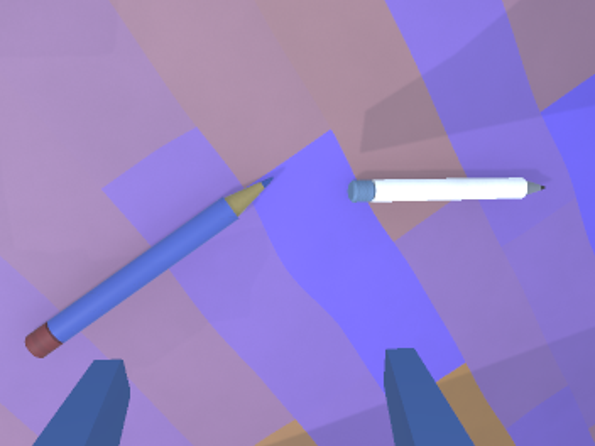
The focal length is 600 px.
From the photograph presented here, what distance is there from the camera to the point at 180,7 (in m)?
0.213

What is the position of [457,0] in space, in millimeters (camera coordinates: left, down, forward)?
(-63, -87, 242)

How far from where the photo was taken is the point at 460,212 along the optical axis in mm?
273

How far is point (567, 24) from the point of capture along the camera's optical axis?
0.849 feet

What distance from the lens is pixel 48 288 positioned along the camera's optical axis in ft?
0.756

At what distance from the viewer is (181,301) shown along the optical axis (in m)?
0.248

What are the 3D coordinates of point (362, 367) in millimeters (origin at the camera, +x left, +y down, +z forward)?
(-31, 70, 286)

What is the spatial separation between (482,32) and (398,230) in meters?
0.088

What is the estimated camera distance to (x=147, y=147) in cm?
22.5

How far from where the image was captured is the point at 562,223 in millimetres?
292

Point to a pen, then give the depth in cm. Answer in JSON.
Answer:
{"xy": [141, 271], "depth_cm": 22.8}

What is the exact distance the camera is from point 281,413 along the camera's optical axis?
281 mm
